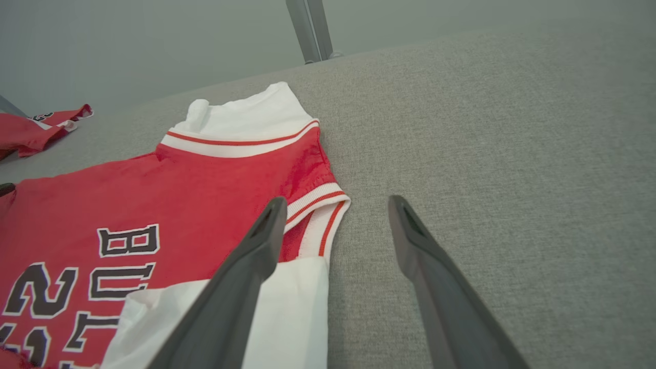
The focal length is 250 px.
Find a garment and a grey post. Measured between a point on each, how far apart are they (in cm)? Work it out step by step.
Garment: at (205, 180), depth ≈ 21.2 cm
Grey post: at (310, 27), depth ≈ 56.4 cm
Offset in the image plane ≈ 35.4 cm
Depth offset = 56.4 − 21.2 = 35.2 cm
Distance = √(offset in the image plane² + depth offset²) = √(35.4² + 35.2²) = 49.9 cm
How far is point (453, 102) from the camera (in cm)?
22.0
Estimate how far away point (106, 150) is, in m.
0.307
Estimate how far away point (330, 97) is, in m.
0.263
